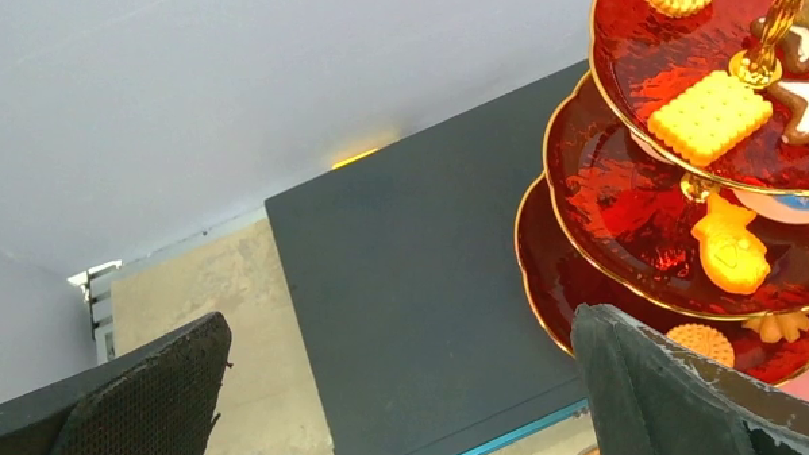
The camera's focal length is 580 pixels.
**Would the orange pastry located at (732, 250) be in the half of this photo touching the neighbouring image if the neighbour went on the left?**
no

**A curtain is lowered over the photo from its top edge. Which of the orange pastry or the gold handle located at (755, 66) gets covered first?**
the gold handle

